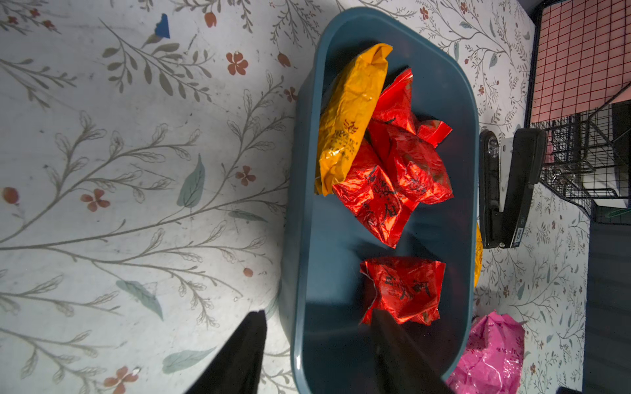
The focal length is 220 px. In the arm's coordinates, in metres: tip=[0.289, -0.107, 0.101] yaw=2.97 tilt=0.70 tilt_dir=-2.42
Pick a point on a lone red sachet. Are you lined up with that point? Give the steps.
Lone red sachet: pixel (403, 289)
Where the gripper would land, going straight down: (294, 302)
Offset right in the picture ≈ 0.111 m
Offset up in the picture ≈ -0.017 m (measured in the arm's xy plane; from this camera angle, the point appears above the landing spot)
Picture right, in the arm's axes = (cos(yaw), sin(yaw)) = (cos(2.97), sin(2.97)) = (-0.985, 0.171)
Picture up, in the arm's axes = (-sin(yaw), cos(yaw)) = (-0.171, -0.985)
Move = offset right × picture right + offset up × picture up = 0.111 × (-0.985, 0.171) + (-0.017) × (-0.171, -0.985) = (-0.106, 0.036) m
Target = tip + move = (0.289, -0.107) + (-0.106, 0.036) = (0.183, -0.071) m
Length of the move = √((-0.106)² + 0.036²) = 0.112 m
Lined up (within 0.02 m)? 0.112 ≥ 0.02, so no
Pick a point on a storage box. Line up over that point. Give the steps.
Storage box: pixel (341, 239)
Where the gripper would land, going straight down: (294, 302)
Offset right in the picture ≈ 0.072 m
Offset up in the picture ≈ 0.021 m
Picture right, in the arm's axes = (cos(yaw), sin(yaw)) = (cos(2.97), sin(2.97)) = (-0.985, 0.171)
Picture up, in the arm's axes = (-sin(yaw), cos(yaw)) = (-0.171, -0.985)
Move = offset right × picture right + offset up × picture up = 0.072 × (-0.985, 0.171) + 0.021 × (-0.171, -0.985) = (-0.075, -0.008) m
Target = tip + move = (0.289, -0.107) + (-0.075, -0.008) = (0.214, -0.115) m
Length of the move = √((-0.075)² + (-0.008)²) = 0.075 m
Lined up before the move (within 0.02 m)? 0.075 ≥ 0.02, so no
